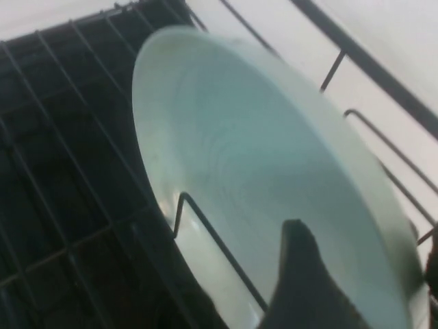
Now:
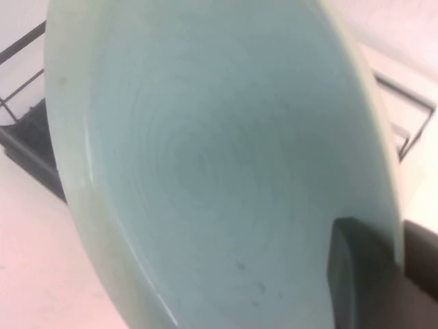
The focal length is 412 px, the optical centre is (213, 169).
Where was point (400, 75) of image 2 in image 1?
out of view
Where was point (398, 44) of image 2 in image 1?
out of view
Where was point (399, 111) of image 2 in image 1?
out of view
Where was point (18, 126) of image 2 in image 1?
out of view
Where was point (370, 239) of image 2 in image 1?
on the gripper
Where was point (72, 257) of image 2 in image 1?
out of view
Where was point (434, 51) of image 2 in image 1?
out of view
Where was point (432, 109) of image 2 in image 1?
out of view
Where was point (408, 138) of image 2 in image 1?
out of view
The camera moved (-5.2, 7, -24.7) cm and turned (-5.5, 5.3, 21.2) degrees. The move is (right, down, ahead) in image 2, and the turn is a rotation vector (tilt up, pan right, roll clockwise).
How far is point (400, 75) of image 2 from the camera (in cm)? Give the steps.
Match in image 1: out of view, so can't triangulate
Depth ≈ 61.2 cm
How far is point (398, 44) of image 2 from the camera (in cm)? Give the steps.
Match in image 1: out of view, so can't triangulate
Depth ≈ 59.6 cm
